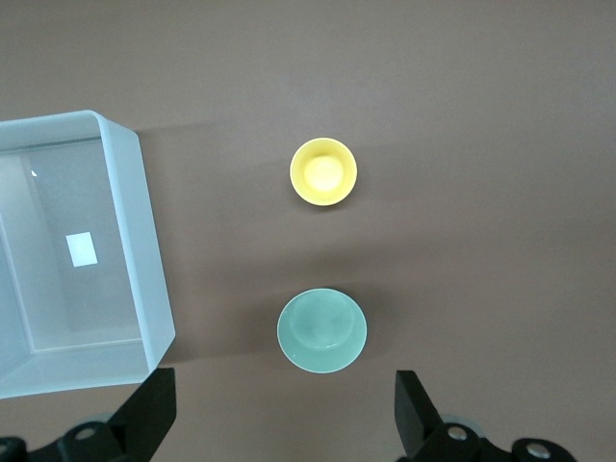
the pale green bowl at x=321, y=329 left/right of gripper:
Right
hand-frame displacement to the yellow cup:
1.1 inches to the right, 4.7 inches up, 13.9 inches forward
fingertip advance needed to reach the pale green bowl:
14.9 inches
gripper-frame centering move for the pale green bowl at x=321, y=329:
1.0 inches to the right, 4.4 inches down
